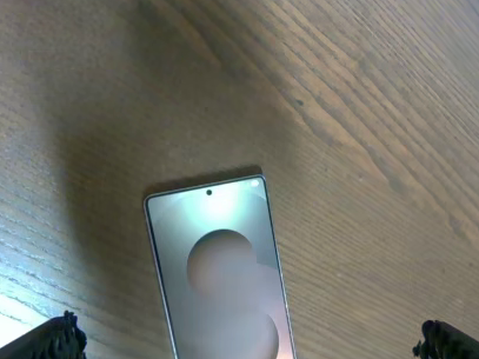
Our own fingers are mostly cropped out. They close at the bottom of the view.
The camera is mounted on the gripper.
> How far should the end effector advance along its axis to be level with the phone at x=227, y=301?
Still 4.7 inches.
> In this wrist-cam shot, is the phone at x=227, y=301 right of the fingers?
No.
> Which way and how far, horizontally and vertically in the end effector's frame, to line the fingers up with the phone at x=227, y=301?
Go 0.8 inches to the left and 3.4 inches down.
